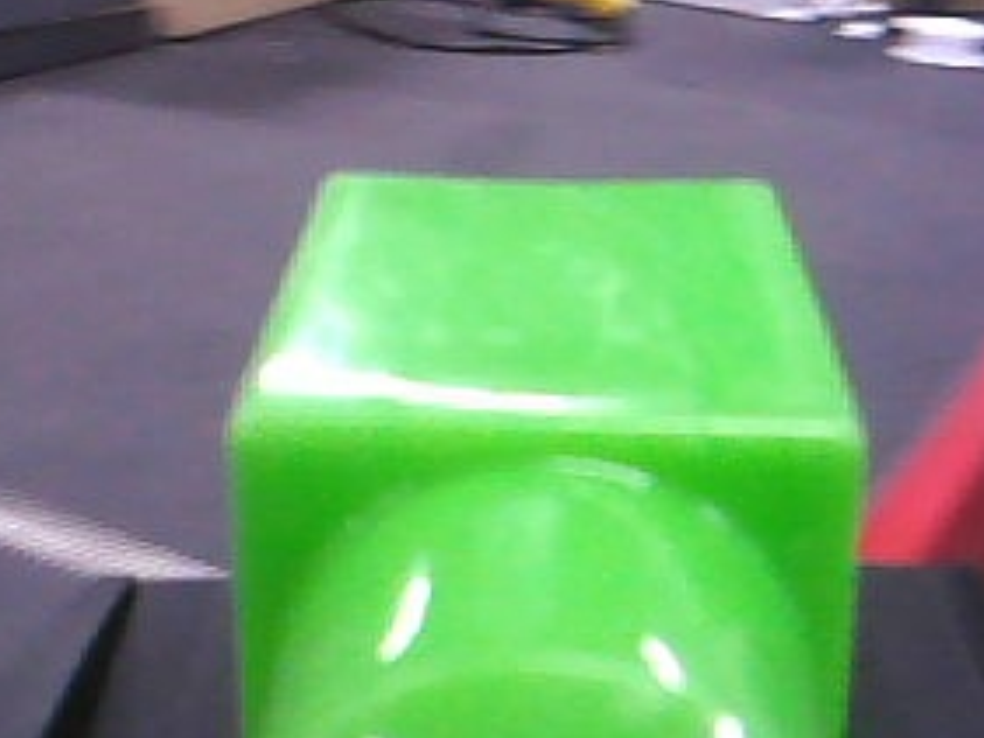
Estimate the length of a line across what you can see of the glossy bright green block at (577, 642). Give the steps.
Physical span ≈ 3.3 cm
Edges: (238, 640), (851, 645)
Span in the image = √((851 − 238)² + (645 − 640)²) = 613 px
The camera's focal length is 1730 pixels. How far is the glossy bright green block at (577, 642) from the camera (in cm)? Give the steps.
Depth = focal length × physical span ÷ span in the image = 1730 × 3.3 ÷ 613 = 9.3 cm
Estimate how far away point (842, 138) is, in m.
1.500
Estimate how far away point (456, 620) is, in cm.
8.3
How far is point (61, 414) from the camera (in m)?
0.879
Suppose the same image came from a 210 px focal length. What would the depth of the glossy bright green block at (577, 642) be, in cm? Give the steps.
Depth = focal length × physical span ÷ span in the image = 210 × 3.3 ÷ 613 = 1.1 cm
